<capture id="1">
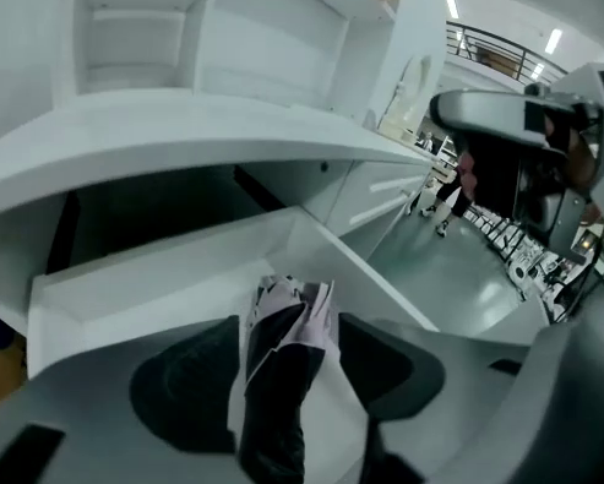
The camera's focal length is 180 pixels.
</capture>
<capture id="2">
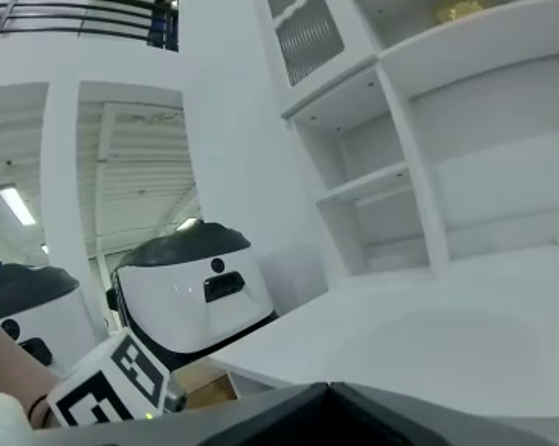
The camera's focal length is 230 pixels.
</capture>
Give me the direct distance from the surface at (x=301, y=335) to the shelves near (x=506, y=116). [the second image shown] 72.5 cm
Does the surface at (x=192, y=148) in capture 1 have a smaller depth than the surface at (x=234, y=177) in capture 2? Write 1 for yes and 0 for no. 1
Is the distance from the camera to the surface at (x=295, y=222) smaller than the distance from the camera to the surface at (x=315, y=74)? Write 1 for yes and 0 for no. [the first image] 1
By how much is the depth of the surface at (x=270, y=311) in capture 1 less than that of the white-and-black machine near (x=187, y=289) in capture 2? 57.4 cm
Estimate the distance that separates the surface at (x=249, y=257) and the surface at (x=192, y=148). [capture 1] 20.6 cm
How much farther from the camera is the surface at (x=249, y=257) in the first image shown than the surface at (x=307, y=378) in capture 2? 6.9 cm
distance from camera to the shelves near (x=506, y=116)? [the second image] 41.6 cm
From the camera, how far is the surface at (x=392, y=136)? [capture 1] 124.4 cm
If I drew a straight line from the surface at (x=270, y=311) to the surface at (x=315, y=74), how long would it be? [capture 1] 94.0 cm
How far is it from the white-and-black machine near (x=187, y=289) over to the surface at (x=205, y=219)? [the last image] 96.8 cm
